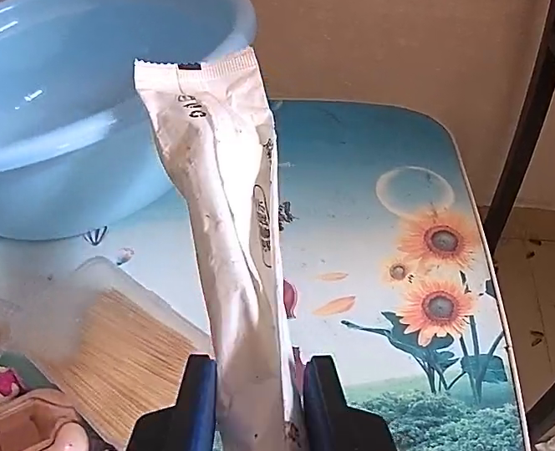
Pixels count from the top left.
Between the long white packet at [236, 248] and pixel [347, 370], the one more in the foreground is the long white packet at [236, 248].
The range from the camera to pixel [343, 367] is 23 centimetres.
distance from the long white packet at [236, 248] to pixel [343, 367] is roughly 12 centimetres
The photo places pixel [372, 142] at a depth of 35 centimetres.
